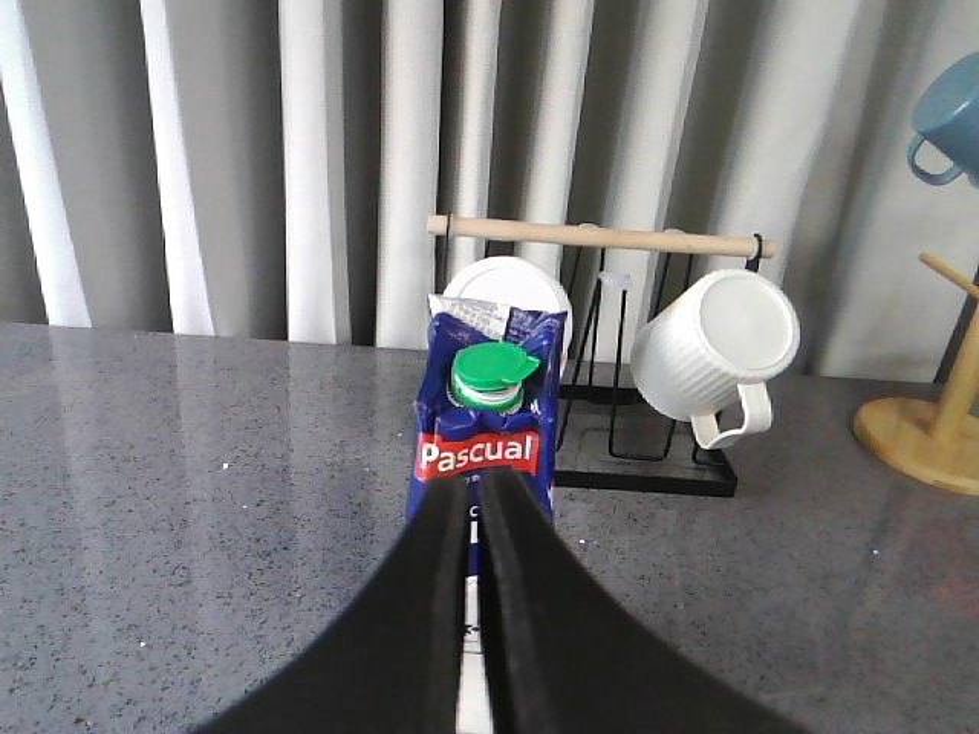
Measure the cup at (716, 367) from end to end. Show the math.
Real span ≈ 11.5 cm
Endpoints: (663, 413), (790, 306)
Apparent span = √((790 - 663)² + (413 - 306)²) = 166 px
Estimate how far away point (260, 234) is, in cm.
69.3
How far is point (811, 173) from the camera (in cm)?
65.7
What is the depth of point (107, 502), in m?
0.491
